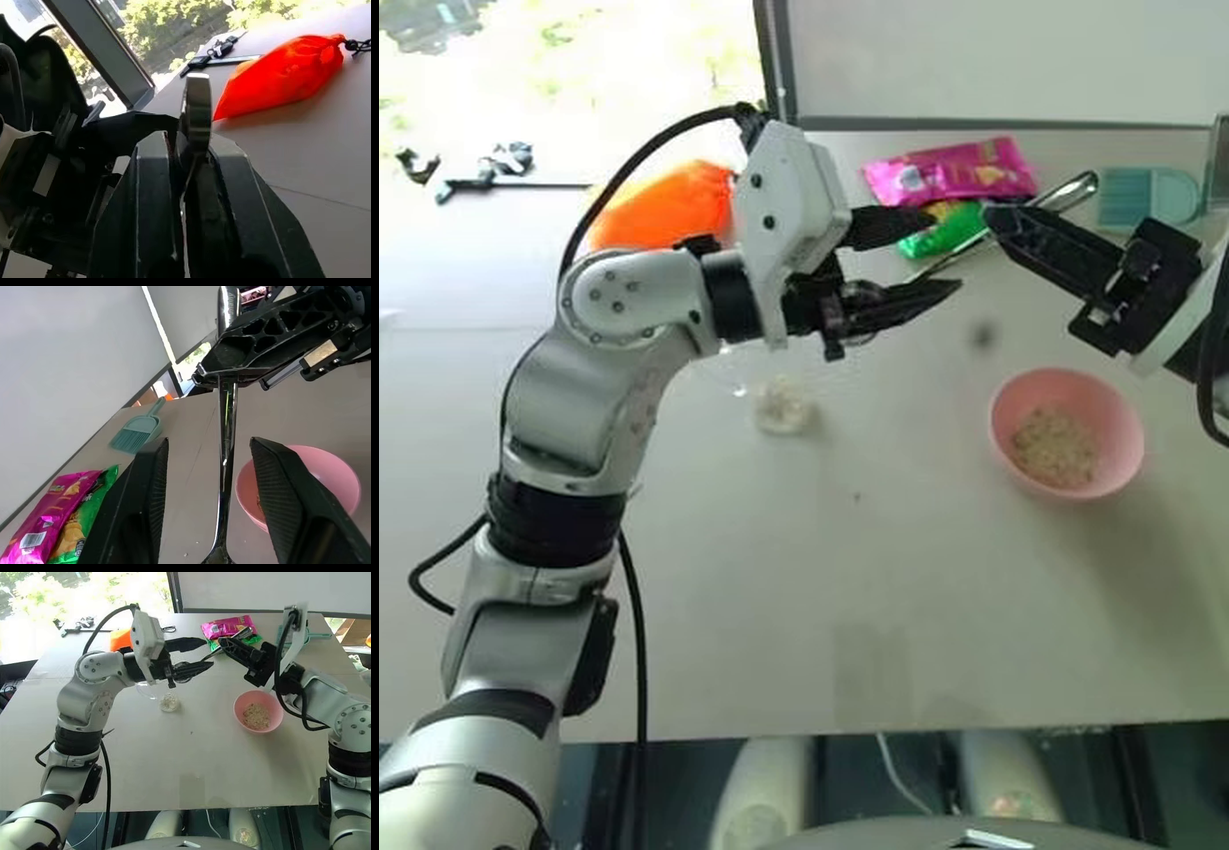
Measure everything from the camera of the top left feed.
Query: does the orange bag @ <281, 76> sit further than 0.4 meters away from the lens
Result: Yep
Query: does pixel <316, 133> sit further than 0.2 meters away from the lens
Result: Yep
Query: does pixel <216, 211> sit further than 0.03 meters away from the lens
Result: Yep
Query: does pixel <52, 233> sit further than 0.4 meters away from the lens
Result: Nope
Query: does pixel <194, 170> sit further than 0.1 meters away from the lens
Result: Nope
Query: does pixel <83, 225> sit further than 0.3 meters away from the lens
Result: Nope
